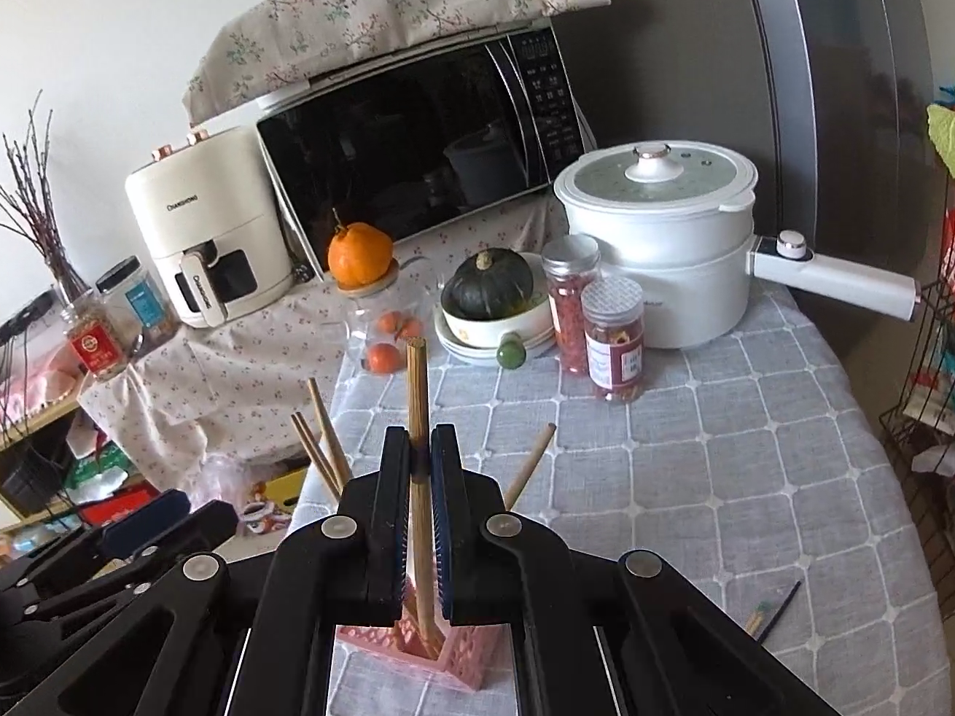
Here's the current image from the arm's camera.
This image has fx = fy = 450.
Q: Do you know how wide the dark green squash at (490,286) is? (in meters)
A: 0.103 meters.
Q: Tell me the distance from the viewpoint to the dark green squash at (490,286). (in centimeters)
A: 51.0 centimeters.
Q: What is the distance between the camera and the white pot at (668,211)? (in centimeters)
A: 34.8 centimeters.
